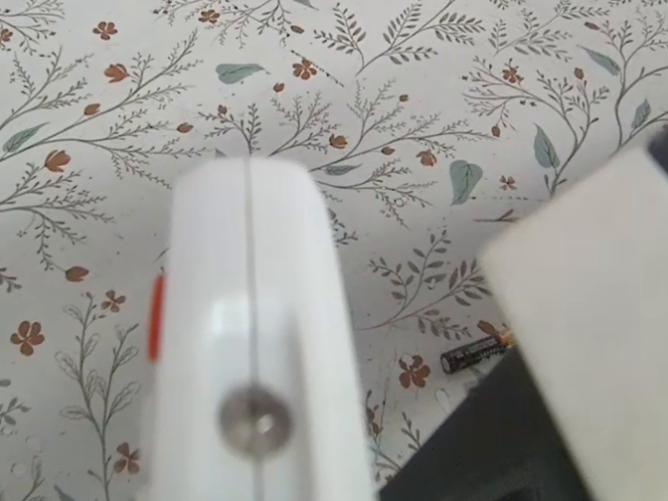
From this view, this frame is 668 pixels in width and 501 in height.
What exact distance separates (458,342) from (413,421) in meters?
0.05

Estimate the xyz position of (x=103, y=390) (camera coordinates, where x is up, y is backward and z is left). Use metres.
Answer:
(-0.063, -0.328, 0.116)

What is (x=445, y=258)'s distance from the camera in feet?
1.28

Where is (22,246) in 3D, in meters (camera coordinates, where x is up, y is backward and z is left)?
(0.003, -0.356, 0.175)

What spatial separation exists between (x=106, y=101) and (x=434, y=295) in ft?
0.76

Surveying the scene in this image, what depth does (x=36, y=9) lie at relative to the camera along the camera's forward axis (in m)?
0.44

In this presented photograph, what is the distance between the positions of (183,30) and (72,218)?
0.16 metres

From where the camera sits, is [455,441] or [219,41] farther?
[219,41]

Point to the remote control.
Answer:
[260,292]

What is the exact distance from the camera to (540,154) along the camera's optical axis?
43.6cm

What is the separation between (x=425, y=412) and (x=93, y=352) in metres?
0.17

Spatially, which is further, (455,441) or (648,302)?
(455,441)

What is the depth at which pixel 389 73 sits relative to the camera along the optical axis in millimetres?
453

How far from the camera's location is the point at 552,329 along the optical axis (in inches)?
2.64

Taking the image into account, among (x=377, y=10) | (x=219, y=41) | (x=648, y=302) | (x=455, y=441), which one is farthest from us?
(x=377, y=10)

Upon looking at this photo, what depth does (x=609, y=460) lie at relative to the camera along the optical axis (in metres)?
0.06

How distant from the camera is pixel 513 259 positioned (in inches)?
2.86

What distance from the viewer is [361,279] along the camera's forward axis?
0.38 m
